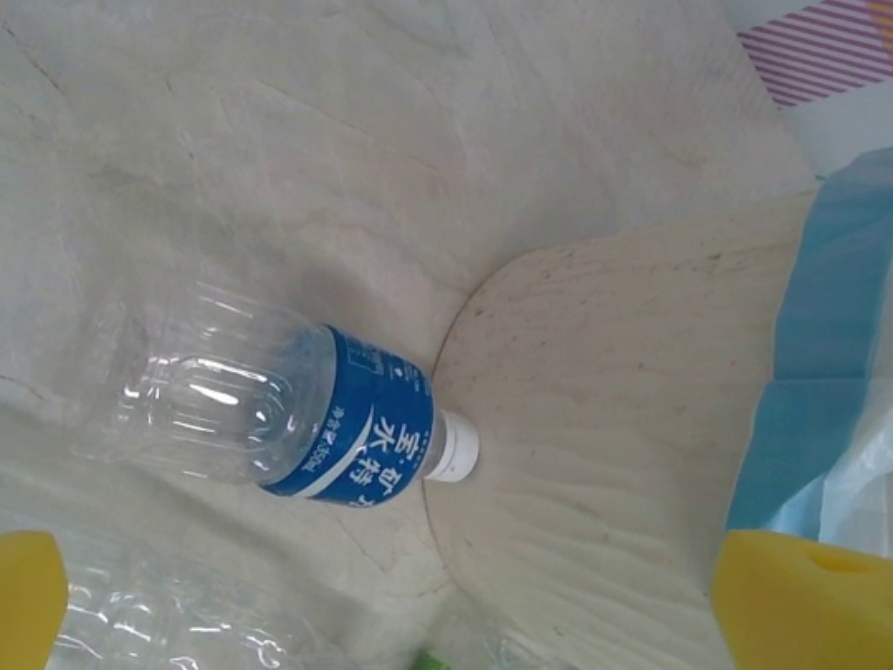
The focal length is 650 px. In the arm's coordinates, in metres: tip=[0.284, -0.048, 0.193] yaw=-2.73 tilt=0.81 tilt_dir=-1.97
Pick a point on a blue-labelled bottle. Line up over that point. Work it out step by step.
Blue-labelled bottle: at (286, 417)
Where the gripper would land: (87, 446)
Offset right in the picture: about 0.050 m
Offset up in the picture: about 0.011 m
Picture right, in the arm's axes = (cos(yaw), sin(yaw)) = (cos(-2.73), sin(-2.73)) = (-0.916, -0.400)
Picture up, in the arm's axes = (-sin(yaw), cos(yaw)) = (0.400, -0.916)
Move = offset right * picture right + offset up * picture up = 0.050 * (-0.916, -0.400) + 0.011 * (0.400, -0.916) = (-0.041, -0.030) m
New position = tip + move = (0.284, -0.048) + (-0.041, -0.030) = (0.243, -0.078) m
Length of the move = sqrt((-0.041)^2 + (-0.030)^2) = 0.051 m
Lined up before moving (within 0.02 m)? 0.051 >= 0.02, so no
